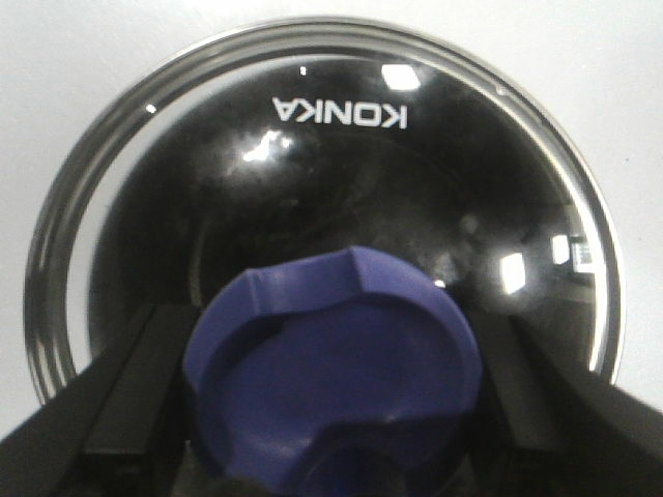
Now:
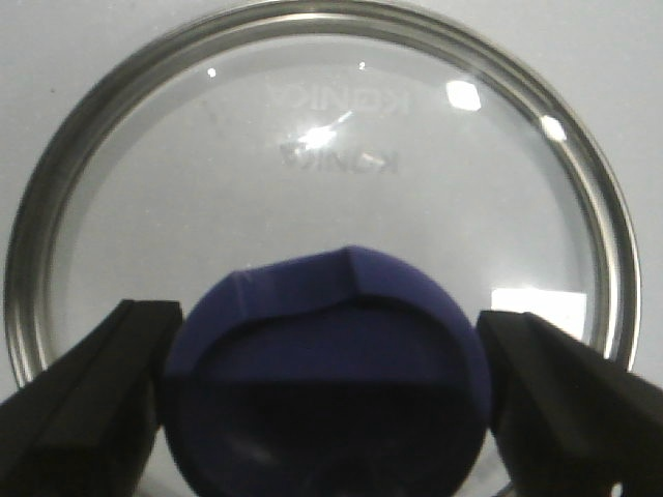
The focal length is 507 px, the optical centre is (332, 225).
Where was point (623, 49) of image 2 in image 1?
[22, 250]
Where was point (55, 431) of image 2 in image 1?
on the gripper
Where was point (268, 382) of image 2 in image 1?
moved
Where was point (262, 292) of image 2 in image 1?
on the gripper
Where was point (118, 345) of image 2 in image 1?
on the gripper
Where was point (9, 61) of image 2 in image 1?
out of view
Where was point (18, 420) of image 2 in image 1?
on the gripper
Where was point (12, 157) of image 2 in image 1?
out of view
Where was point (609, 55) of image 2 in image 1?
[16, 255]
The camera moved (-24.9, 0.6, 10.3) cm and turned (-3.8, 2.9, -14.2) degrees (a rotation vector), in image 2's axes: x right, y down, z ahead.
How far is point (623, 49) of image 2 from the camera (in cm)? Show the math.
Match in image 1: (22, 250)
Lens distortion: small
Without the rotation = (22, 250) rotated by (3.8, -2.9, 14.2) degrees = (-8, 134)
Disparity in x = -8 - 623 = -631 px
Pixels from centre = -8 - 332 = -340 px
Depth = (focal length * move right - pixels from centre * move ahead) / disparity = (507 * (-24.9) - (-340) * 10.3) / (-631) = (-12624.3 - (-3502)) / (-631) = -9122.3 / (-631) = 14.5 cm
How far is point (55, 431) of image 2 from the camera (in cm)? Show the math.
Match in image 1: it moves with the camera, so can't triangulate
Depth: about 7.2 cm
